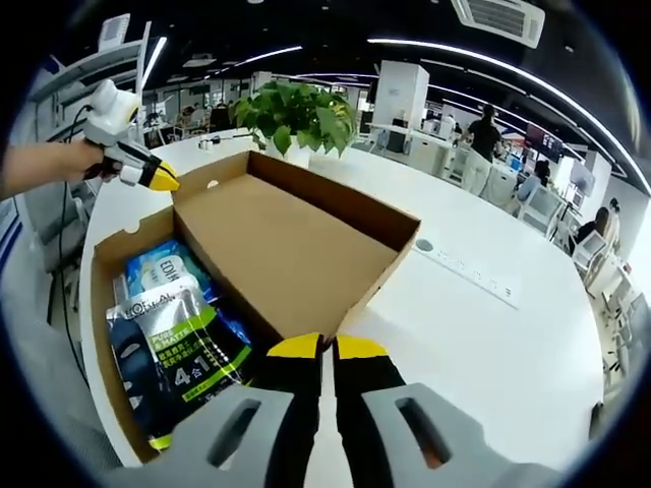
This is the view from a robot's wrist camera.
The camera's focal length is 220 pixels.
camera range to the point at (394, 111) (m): 4.50
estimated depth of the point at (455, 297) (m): 0.29
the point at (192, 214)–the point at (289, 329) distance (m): 0.21
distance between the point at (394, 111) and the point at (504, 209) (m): 3.84
